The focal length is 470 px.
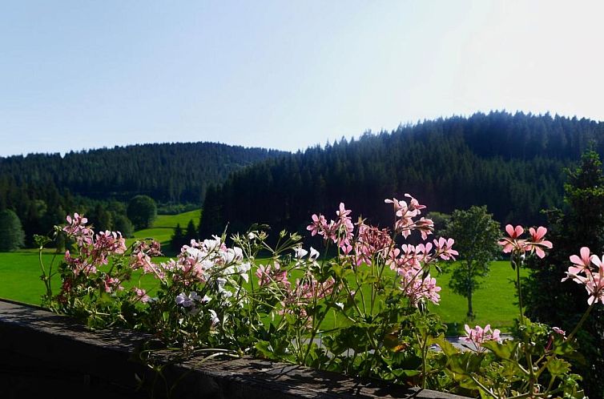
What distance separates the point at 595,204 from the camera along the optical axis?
31.8 feet

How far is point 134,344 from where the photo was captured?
1229mm

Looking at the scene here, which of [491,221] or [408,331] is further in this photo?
[491,221]

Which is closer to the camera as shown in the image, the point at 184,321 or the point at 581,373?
the point at 184,321

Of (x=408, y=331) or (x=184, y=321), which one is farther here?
(x=184, y=321)

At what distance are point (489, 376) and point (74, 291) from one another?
1525 mm

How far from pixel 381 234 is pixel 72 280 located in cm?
122

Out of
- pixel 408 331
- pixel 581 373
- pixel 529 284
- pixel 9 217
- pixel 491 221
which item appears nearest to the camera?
pixel 408 331

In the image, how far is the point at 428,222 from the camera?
1342mm

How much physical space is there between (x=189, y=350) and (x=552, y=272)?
9723 millimetres

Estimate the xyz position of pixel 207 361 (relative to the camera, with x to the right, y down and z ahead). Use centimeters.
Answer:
(-22, 37, 109)

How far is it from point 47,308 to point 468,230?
32730mm

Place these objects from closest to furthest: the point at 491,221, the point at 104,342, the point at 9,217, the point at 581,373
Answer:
1. the point at 104,342
2. the point at 581,373
3. the point at 491,221
4. the point at 9,217

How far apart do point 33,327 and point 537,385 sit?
1.36 metres

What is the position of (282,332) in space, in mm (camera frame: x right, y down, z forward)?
(-55, 373, 1325)

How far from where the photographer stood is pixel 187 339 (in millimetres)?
1245

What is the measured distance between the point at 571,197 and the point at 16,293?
37059 millimetres

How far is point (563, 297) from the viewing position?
8875 millimetres

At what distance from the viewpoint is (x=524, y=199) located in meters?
73.7

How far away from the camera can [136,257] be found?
71.8 inches

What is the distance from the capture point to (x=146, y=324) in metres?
1.31

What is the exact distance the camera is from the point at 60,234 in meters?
2.06

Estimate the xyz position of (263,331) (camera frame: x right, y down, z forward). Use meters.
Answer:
(-0.11, 0.37, 1.34)
